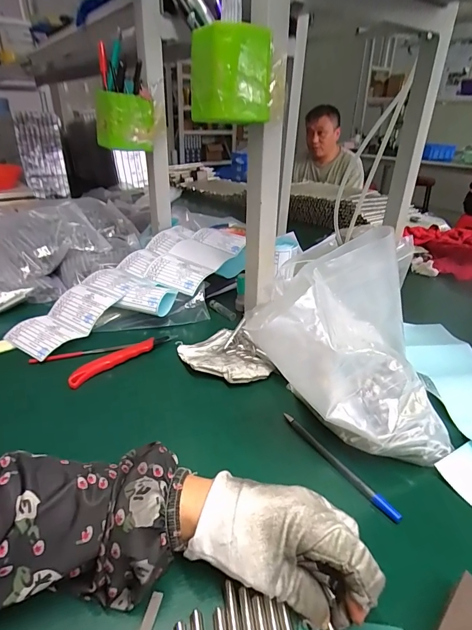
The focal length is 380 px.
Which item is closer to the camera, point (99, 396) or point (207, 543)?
point (207, 543)

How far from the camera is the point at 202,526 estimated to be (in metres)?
0.24

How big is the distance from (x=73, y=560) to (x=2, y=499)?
0.195ft

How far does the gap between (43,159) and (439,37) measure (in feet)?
5.11

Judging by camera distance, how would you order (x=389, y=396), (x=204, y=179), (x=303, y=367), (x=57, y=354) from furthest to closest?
1. (x=204, y=179)
2. (x=57, y=354)
3. (x=389, y=396)
4. (x=303, y=367)

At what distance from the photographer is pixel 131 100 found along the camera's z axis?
1.989ft

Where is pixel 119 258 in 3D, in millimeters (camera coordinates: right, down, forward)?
(-214, -103, 692)

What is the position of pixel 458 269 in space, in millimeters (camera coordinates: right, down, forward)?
(476, -98, 805)

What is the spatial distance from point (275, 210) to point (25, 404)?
413mm

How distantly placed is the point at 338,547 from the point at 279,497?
45 millimetres

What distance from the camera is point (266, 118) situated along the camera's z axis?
1.394 feet

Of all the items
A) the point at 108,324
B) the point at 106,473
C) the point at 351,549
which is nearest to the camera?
the point at 351,549

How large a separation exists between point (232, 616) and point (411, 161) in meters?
0.70

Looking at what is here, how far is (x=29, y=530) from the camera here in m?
0.23

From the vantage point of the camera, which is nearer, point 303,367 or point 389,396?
point 303,367

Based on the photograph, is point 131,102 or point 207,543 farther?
point 131,102

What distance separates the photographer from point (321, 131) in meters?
2.34

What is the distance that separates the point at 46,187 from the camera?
1641 millimetres

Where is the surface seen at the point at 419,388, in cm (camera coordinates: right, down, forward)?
(18.1, 7.2, 37.0)

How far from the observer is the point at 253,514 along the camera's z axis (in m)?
0.24

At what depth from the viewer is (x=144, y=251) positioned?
0.69 metres

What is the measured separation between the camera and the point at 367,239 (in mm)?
338

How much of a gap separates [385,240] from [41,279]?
0.57 metres
